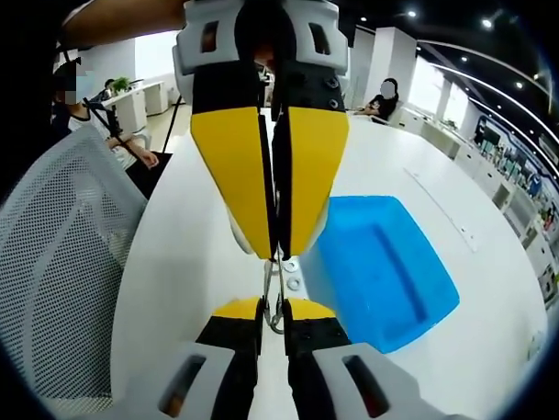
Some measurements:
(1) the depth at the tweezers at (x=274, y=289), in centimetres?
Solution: approx. 18 centimetres
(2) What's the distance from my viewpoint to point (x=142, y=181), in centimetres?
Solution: approx. 63 centimetres
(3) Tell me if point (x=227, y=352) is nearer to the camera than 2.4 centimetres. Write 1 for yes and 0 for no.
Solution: 0
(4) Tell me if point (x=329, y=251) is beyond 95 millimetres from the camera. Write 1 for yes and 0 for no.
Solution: 1
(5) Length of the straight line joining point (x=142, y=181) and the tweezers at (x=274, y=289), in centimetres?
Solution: approx. 73 centimetres
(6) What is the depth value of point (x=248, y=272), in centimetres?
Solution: approx. 19 centimetres
